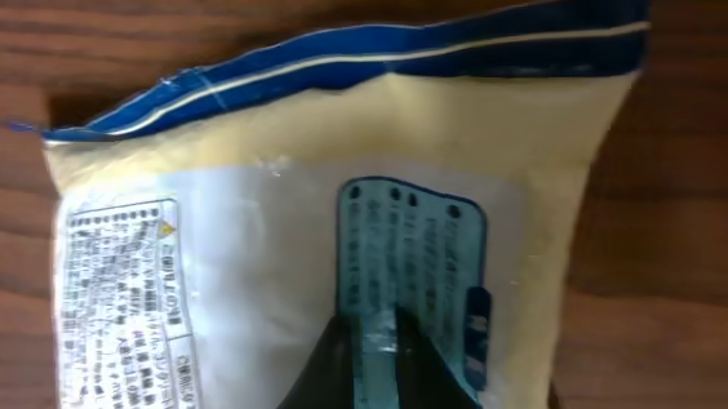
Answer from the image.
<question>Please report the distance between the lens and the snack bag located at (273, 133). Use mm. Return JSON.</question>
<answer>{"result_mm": 100}</answer>
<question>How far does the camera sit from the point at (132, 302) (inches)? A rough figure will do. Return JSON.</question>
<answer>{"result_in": 4}</answer>
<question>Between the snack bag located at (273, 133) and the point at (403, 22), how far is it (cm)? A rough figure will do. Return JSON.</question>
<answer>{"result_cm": 4}</answer>
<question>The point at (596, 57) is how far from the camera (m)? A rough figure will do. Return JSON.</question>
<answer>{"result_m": 0.10}</answer>
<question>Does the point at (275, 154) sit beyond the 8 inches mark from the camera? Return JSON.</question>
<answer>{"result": false}</answer>
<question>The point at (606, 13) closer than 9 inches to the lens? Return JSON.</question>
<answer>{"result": true}</answer>
